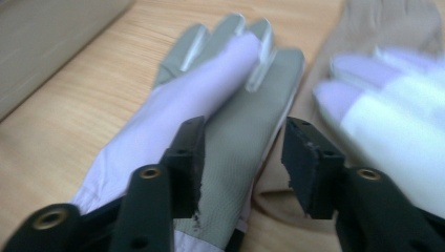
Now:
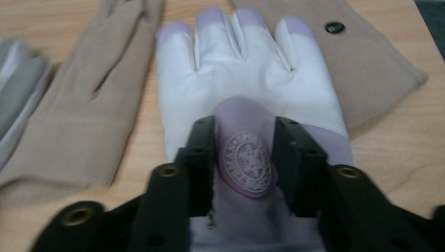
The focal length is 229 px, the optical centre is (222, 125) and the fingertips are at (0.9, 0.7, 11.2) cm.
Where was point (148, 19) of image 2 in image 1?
[438, 40]
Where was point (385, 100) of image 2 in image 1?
out of view
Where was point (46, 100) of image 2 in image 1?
[306, 101]
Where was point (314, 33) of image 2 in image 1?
out of view
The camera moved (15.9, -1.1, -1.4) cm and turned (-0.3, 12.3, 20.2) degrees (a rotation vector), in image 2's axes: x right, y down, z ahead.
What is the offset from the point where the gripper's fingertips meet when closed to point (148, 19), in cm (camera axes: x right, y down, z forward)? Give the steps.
Same point in image 1: (438, 40)
Lens distortion: small
Without the rotation = (438, 40) rotated by (0.3, -12.3, -20.2) degrees = (326, -2)
Parallax in x = 326 - 148 = 178 px
Pixels from centre = 326 - 222 = 104 px
Depth = (focal length * move right - pixels from centre * move ahead) / parallax = (229 * 15.9 - 104 * (-1.4)) / 178 = (3641.1 - (-145.6)) / 178 = 3786.7 / 178 = 21.3 cm
Right of the camera = (x - centre x) * depth / focal length = (148 - 222) * 21.3 / 229 = -6.9 cm
Down from the camera = (y - centre y) * depth / focal length = (19 - 125) * 21.3 / 229 = -9.9 cm
Offset = (right, down, depth) - fingertips = (-6.9, -9.9, 21.3) - (0.9, 0.7, 11.2) = (-7.8, -10.6, 10.1) cm
Between the fingers? no
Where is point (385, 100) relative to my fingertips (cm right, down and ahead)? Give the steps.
Same point in image 1: out of view, so can't triangulate
Depth by eye ≈ 13.7 cm
Right of the camera = (x - centre x) * depth / focal length = (385 - 222) * 13.7 / 229 = 9.8 cm
Down from the camera = (y - centre y) * depth / focal length = (100 - 125) * 13.7 / 229 = -1.5 cm
Offset = (right, down, depth) - fingertips = (9.8, -1.5, 13.7) - (0.9, 0.7, 11.2) = (8.9, -2.2, 2.5) cm
Between the fingers? no
